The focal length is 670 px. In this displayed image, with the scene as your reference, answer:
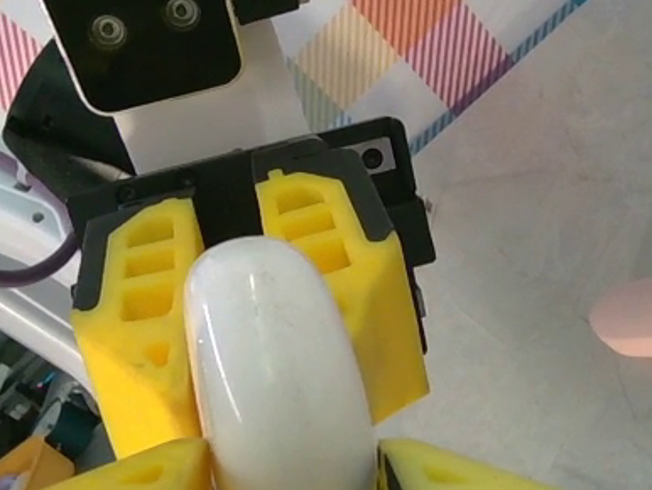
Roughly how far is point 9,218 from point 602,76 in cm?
49.0

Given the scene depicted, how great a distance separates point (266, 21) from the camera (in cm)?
17.1

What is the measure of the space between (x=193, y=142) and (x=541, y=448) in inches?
11.98

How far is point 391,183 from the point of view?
18.7 cm

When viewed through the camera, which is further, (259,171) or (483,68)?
(483,68)

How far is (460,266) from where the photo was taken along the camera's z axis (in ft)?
1.83

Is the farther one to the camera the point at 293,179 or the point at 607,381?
the point at 607,381

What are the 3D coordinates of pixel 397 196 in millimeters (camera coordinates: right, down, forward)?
(20, -14, 189)

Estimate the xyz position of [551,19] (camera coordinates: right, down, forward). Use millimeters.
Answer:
(249, -250, 740)

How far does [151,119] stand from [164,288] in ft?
0.21

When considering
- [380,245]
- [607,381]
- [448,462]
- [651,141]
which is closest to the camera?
[448,462]

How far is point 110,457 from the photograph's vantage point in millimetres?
819

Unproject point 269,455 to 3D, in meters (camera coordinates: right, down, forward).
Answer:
(-0.007, 0.025, 0.080)

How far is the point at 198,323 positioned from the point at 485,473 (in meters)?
0.04

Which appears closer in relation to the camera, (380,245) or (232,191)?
(380,245)

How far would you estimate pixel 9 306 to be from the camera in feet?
1.42

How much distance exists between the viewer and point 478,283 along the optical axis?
52.8 centimetres

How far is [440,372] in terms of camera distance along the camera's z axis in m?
0.49

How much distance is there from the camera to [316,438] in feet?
0.27

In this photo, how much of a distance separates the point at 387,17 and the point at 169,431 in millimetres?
674

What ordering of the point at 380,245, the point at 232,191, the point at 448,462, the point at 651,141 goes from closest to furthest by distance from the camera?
the point at 448,462
the point at 380,245
the point at 232,191
the point at 651,141

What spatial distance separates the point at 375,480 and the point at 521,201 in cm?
49.5

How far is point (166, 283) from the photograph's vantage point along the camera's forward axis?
12.9 cm
